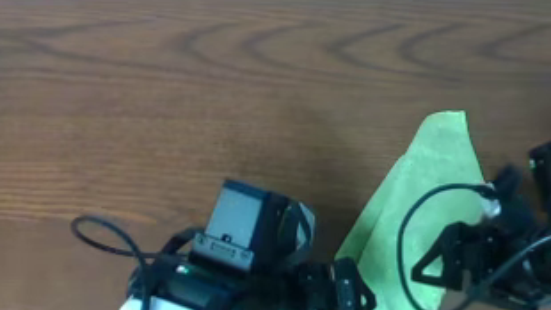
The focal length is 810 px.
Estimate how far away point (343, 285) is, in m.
0.748
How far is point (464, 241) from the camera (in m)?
0.789
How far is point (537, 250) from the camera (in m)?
0.754
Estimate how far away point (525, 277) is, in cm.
77.0
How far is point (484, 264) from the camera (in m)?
0.769
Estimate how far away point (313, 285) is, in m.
0.739
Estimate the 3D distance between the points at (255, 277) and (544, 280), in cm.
27.1
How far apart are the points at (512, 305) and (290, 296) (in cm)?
23.4
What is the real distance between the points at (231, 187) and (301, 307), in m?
0.146
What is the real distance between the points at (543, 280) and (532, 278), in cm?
1.0
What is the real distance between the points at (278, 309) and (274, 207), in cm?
9.6
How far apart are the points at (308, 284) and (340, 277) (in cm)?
3.3
